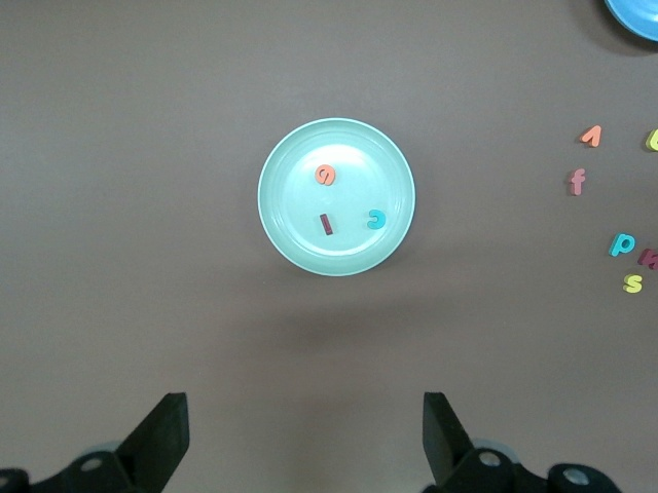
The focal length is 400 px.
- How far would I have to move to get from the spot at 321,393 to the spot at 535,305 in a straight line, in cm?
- About 32.5 cm.
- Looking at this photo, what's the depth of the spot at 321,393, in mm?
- About 576 mm.
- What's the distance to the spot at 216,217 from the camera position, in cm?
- About 53.3 cm.
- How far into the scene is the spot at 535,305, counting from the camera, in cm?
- About 54.5 cm.
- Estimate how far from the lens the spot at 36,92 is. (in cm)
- About 50.8 cm.
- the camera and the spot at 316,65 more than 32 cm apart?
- Yes.
